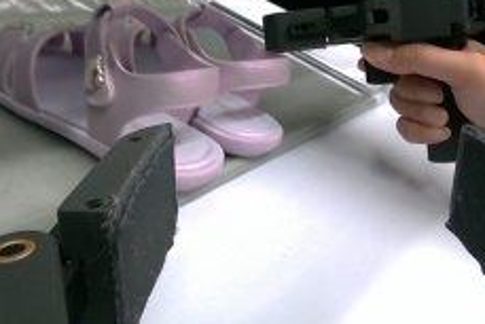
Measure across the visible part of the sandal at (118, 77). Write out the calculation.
Physical size ≈ 8.3 cm
Endpoints: (82, 146), (152, 13)
Size in pixels = √((152 - 82)² + (146 - 13)²) = 150 px
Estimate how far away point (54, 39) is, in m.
0.28
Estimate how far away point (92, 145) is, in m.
0.24
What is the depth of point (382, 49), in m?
0.29
